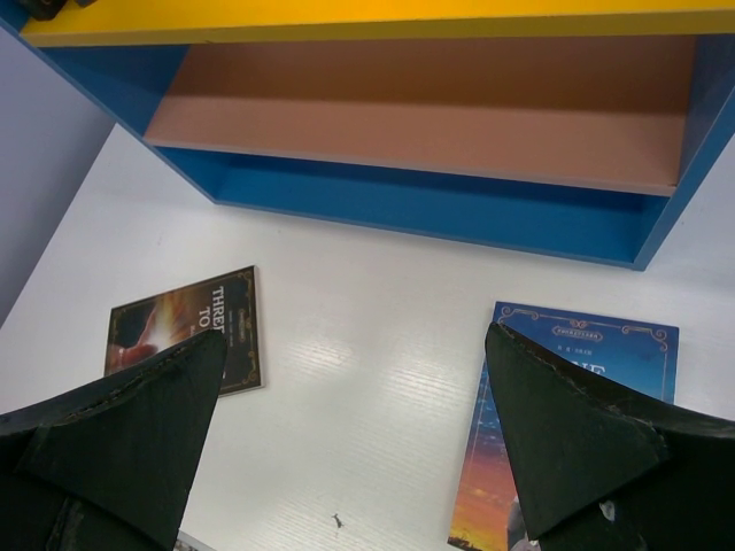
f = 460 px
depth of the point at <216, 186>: 57.2 centimeters
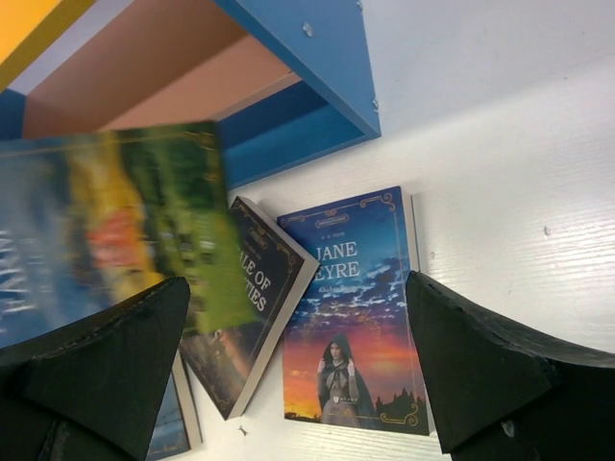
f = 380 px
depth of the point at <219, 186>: 25.2 centimeters
